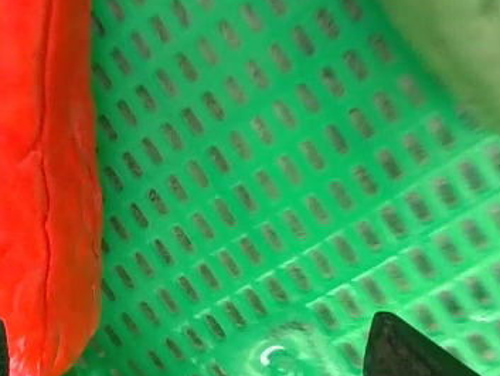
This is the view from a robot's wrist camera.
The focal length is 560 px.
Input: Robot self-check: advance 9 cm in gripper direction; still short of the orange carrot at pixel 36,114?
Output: no
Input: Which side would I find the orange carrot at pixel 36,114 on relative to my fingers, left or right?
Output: left
